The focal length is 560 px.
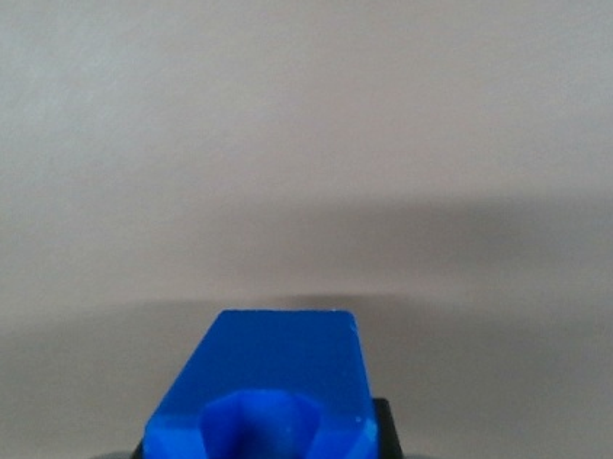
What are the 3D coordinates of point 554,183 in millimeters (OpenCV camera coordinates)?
(107, -20, 238)

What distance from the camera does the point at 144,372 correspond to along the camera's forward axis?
0.247m

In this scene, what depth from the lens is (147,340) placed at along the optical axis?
0.245 m

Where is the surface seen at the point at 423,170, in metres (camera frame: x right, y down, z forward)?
(0.050, -0.025, 0.236)

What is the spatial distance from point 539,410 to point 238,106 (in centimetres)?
19.2

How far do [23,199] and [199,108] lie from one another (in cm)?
8.3

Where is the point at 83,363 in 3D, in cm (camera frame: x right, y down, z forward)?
(-9.7, 5.8, 24.6)

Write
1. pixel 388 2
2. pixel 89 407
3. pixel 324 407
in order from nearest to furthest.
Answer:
pixel 324 407, pixel 388 2, pixel 89 407

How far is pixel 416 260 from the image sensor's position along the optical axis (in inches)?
9.54

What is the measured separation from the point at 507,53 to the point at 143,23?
5.88 inches

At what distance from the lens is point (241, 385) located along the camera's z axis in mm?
128

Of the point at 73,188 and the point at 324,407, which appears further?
the point at 73,188

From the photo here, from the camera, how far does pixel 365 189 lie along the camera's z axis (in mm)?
237

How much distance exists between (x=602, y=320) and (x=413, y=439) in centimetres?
10.1

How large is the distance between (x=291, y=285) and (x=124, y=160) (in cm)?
8.7

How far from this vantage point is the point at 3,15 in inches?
8.75

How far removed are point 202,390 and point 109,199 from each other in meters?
0.133

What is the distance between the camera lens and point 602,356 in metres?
0.251

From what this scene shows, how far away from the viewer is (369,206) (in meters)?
0.238

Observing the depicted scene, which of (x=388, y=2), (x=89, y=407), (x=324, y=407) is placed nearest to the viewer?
(x=324, y=407)

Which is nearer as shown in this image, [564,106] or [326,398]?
[326,398]

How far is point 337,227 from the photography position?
0.785 feet

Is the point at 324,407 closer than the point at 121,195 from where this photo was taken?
Yes
